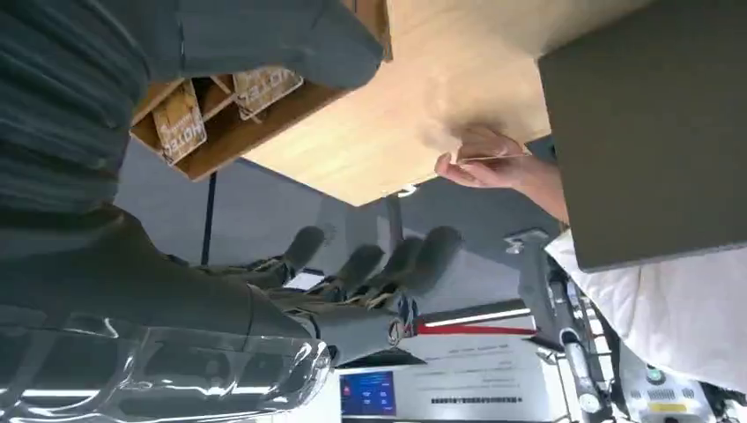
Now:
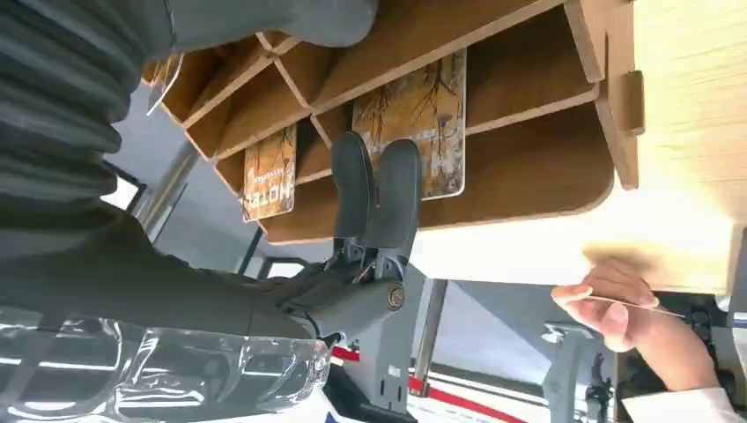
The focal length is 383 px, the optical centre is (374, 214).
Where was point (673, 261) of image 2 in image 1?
[512, 112]
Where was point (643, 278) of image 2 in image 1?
[506, 135]
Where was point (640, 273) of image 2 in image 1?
[501, 132]
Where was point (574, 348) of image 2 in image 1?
[535, 252]
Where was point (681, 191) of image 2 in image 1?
[476, 47]
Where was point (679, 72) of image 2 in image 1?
out of view
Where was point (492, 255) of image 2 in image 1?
[388, 163]
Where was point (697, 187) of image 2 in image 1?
[482, 39]
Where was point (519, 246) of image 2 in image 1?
[402, 145]
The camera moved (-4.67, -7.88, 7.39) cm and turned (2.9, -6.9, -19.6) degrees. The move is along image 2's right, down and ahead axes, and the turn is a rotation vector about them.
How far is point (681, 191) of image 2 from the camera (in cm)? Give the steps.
Match in image 1: (476, 47)
Lens distortion: small
With the camera's turn undone = (476, 47) rotated by (-2.9, 6.9, 19.6) degrees = (573, 115)
Parallax in x = 573 - 681 = -108 px
Pixels from centre = 573 - 374 = 199 px
Depth = (focal length × move right - pixels from centre × move ahead) / parallax = (383 × (-4.67) - 199 × 7.39) / (-108) = (-1788.61 - 1470.61) / (-108) = -3259.22 / (-108) = 30.2 cm
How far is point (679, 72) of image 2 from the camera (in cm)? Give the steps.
Match in image 1: out of view, so can't triangulate
Depth by eye ≈ 20.6 cm
